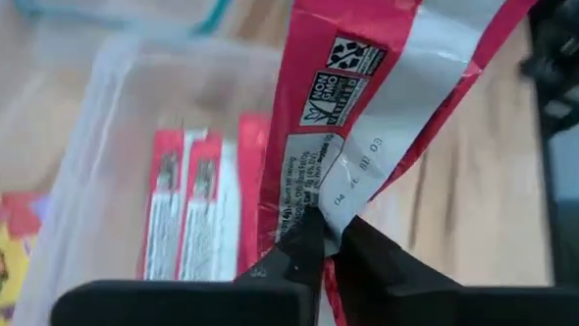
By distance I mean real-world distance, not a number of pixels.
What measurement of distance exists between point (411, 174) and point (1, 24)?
0.358 meters

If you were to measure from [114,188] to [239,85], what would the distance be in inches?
5.11

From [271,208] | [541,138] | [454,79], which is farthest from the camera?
[541,138]

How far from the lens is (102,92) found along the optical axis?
0.253 metres

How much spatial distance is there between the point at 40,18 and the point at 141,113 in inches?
4.61

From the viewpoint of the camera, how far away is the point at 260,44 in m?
0.304

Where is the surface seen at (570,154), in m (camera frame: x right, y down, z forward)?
(0.308, -0.009, 0.335)

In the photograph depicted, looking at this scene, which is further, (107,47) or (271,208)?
(107,47)

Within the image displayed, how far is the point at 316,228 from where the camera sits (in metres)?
0.085

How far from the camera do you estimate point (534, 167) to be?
0.318m

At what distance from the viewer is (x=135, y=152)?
0.791 feet

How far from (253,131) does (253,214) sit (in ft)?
0.233

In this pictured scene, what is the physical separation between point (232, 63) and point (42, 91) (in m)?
0.146

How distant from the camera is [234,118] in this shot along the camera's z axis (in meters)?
0.269

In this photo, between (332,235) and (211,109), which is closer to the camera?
(332,235)

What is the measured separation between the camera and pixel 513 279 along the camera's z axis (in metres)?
0.263

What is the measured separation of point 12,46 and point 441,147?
372 mm

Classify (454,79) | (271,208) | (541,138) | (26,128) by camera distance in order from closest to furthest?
(454,79) → (271,208) → (26,128) → (541,138)

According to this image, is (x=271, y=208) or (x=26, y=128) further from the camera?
(x=26, y=128)

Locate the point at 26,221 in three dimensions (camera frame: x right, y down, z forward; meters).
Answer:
(-0.166, 0.037, 0.202)

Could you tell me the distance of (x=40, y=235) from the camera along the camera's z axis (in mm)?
205

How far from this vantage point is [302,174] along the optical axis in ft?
0.301

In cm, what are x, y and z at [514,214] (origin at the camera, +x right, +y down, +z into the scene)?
(21.3, 4.9, 29.0)
